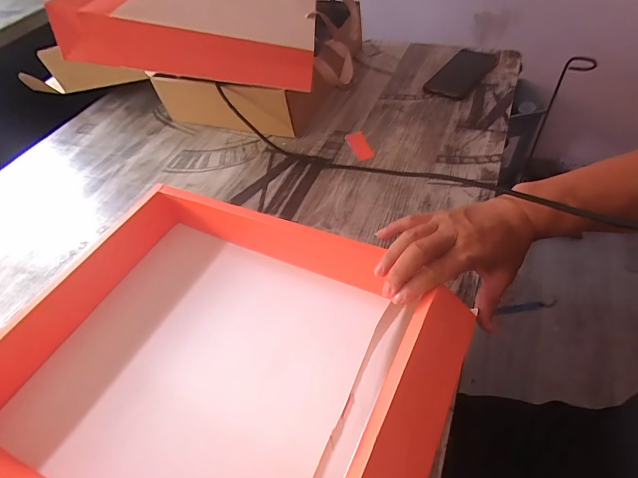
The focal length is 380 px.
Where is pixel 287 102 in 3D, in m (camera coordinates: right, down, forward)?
(-0.046, -0.210, 0.580)

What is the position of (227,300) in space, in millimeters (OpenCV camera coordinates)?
(-103, 70, 440)

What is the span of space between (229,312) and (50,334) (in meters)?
0.201

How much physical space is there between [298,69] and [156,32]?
0.628ft

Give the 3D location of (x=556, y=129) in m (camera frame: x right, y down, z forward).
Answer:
(0.841, -0.387, 1.257)

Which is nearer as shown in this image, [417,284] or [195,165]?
[417,284]

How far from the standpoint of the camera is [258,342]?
0.428m

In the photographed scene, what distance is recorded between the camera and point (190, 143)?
0.666m

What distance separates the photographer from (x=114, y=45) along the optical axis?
53.3 cm

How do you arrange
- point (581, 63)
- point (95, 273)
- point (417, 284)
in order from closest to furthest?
point (417, 284) < point (95, 273) < point (581, 63)

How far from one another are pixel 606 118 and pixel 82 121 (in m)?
1.529

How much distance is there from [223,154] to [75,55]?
227 mm

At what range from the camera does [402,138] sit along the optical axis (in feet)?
1.946

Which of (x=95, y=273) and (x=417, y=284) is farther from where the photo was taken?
(x=95, y=273)

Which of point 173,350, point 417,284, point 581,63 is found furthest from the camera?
point 581,63

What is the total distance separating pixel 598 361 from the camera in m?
1.002

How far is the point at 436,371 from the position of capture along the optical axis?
0.346 metres

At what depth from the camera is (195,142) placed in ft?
2.187

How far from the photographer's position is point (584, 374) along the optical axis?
984 millimetres

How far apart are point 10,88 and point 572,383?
1522mm

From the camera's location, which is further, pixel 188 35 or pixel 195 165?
pixel 195 165

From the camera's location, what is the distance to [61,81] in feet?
2.540

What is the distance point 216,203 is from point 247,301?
0.128 metres
